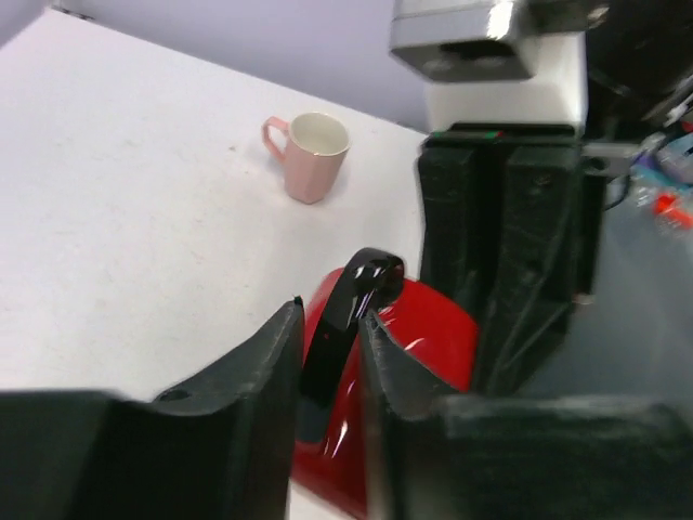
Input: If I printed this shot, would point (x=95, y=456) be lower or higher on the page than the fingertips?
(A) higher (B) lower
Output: B
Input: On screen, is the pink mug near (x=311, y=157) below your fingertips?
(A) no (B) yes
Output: A
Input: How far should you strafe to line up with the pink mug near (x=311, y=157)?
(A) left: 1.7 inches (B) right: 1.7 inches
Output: A
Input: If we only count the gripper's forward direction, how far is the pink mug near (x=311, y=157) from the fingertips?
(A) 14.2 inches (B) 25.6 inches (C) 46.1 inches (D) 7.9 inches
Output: A
